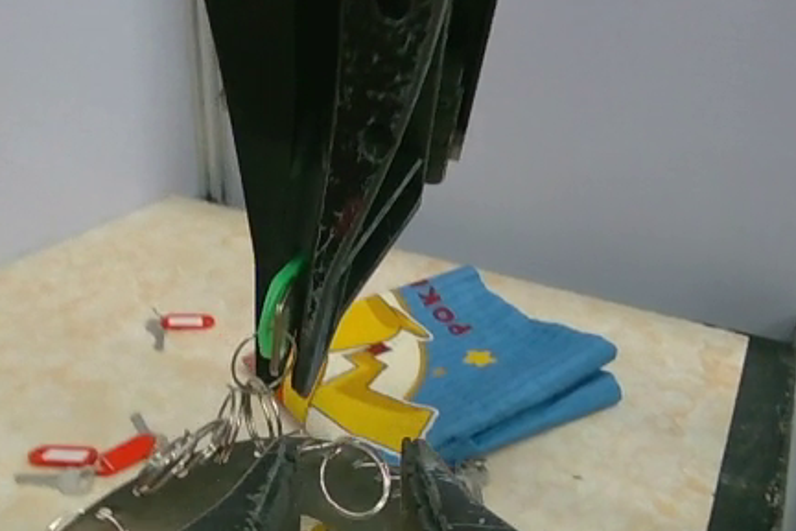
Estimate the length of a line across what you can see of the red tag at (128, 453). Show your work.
True span ≈ 4.3 cm
Endpoints: (96, 468), (155, 441)
Span in the image = sqrt((155 - 96)^2 + (468 - 441)^2) = 65 px
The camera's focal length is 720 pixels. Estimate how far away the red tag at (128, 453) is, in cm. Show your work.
Depth = focal length * true span / span in the image = 720 * 4.3 / 65 = 47.6 cm
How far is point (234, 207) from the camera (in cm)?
100.2
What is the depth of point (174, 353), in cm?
62.1
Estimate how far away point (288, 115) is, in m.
0.170
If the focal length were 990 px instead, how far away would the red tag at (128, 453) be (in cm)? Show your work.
Depth = focal length * true span / span in the image = 990 * 4.3 / 65 = 65.5 cm
